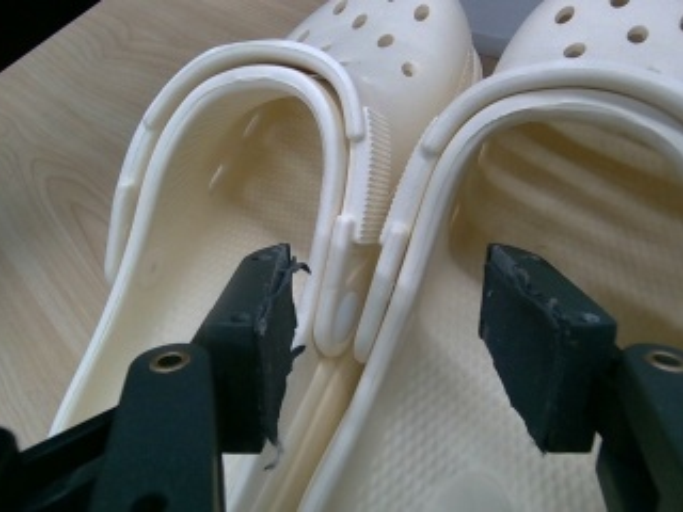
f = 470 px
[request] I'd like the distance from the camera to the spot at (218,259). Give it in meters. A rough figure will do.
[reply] 0.21 m
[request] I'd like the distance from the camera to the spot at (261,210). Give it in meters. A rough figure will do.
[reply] 0.22 m
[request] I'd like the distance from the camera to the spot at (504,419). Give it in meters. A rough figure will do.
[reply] 0.16 m
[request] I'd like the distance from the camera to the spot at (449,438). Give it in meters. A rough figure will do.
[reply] 0.16 m
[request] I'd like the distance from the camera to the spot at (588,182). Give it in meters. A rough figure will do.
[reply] 0.20 m
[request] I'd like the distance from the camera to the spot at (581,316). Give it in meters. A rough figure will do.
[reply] 0.07 m
